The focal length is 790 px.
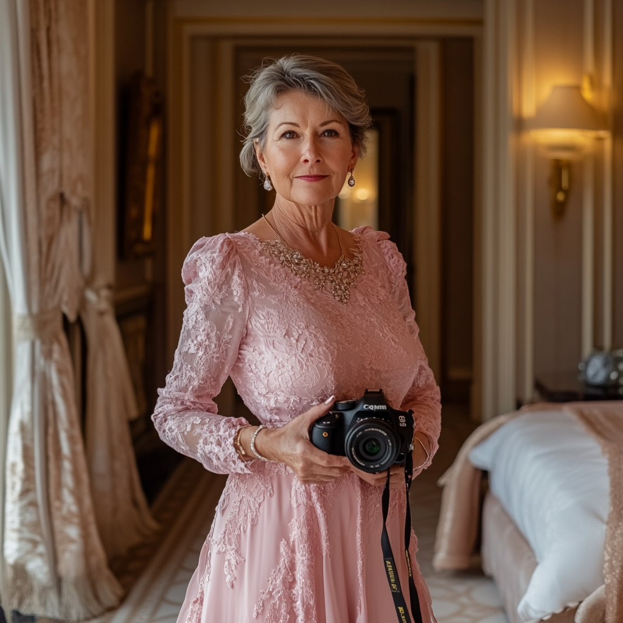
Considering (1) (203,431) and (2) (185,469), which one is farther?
(2) (185,469)

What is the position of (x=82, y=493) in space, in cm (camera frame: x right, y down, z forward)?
(-84, 66, 288)

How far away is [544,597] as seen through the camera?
84.7 inches

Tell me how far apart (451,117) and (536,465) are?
4.05m

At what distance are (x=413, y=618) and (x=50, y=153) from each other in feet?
7.20

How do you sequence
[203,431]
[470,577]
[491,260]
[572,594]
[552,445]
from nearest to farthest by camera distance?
1. [203,431]
2. [572,594]
3. [552,445]
4. [470,577]
5. [491,260]

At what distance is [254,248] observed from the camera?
1.28 metres

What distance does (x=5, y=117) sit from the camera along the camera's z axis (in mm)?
2648

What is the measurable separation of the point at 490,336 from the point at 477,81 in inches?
81.5

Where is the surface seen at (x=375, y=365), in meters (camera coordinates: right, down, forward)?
(0.10, 0.09, 1.26)

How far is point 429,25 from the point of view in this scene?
203 inches

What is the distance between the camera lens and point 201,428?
1.16 m

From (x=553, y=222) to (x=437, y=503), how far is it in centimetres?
168

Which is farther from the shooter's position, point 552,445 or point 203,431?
point 552,445

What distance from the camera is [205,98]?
5.64 meters

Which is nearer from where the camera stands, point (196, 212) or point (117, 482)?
point (117, 482)

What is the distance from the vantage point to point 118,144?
4.29 metres

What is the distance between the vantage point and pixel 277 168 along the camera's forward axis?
1.26m

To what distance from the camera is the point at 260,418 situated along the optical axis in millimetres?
1261

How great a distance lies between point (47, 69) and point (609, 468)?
230 cm

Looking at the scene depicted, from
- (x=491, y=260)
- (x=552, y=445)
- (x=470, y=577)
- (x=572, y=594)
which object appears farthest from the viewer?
(x=491, y=260)

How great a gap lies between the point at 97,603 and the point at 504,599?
146cm

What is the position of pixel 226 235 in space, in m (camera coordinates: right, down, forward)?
(-0.14, -0.12, 1.27)
